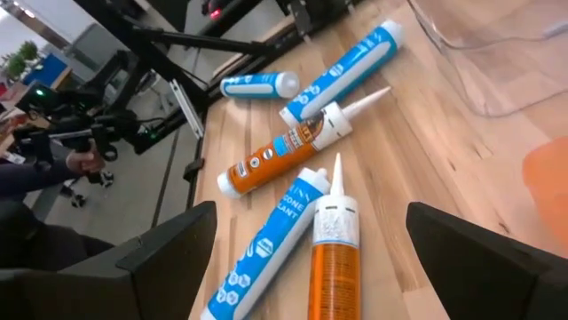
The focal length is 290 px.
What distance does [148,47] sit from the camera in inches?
24.28

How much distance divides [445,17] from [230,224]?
1.477ft

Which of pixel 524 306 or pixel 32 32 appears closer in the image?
pixel 524 306

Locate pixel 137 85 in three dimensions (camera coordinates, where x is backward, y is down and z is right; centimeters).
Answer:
(-77.8, -20.6, -40.1)

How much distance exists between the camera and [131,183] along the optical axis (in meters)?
2.907

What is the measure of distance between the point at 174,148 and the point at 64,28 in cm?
212.4

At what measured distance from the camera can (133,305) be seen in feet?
0.195

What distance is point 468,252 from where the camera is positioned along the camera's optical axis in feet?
0.247

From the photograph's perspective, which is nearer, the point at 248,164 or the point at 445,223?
the point at 445,223

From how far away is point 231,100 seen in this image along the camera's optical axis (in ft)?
2.258

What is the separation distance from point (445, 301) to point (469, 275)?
15 mm

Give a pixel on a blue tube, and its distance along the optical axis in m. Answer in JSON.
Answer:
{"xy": [265, 249], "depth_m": 0.329}

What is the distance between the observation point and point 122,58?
31.42 inches

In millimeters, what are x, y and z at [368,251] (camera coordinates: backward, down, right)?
(-303, 94, 88)

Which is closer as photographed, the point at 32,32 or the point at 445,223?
the point at 445,223

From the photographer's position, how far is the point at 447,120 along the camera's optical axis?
0.332 m

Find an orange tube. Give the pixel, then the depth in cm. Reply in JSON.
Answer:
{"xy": [333, 258], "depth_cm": 27.1}

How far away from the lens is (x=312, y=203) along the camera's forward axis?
33.8 cm

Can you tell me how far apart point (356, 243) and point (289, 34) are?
1.703ft
